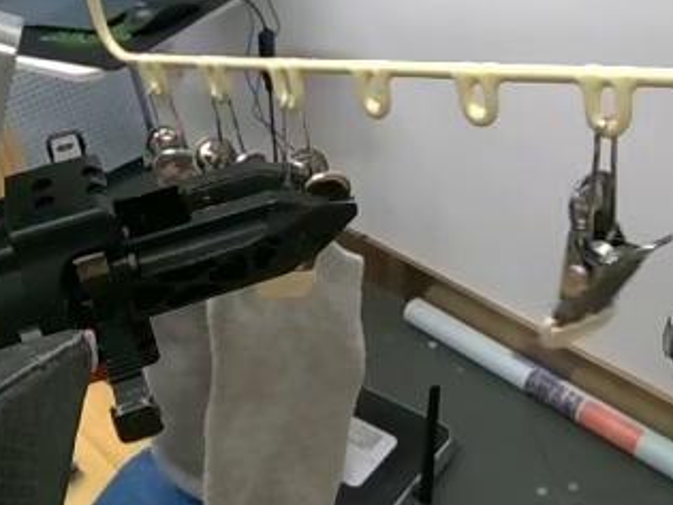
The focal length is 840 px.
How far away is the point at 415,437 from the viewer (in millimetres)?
1091

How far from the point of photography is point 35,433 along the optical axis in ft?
0.275

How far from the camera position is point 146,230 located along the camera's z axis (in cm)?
23.6

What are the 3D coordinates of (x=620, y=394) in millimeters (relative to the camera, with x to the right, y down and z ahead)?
(399, 200, 1184)

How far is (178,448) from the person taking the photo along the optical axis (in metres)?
0.395

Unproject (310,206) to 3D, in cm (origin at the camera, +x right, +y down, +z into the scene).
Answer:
(-0.7, -1.3, 23.8)

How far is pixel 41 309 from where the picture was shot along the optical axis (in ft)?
0.725

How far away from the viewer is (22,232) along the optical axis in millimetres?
215

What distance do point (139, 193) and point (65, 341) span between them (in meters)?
0.148

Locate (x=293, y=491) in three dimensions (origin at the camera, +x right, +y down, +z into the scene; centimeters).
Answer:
(-1.9, 10.8, 37.9)

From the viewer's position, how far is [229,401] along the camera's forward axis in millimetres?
341

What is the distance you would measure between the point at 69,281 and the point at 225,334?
0.107 metres

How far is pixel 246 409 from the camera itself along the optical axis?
0.347 metres

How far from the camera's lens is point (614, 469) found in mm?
1112
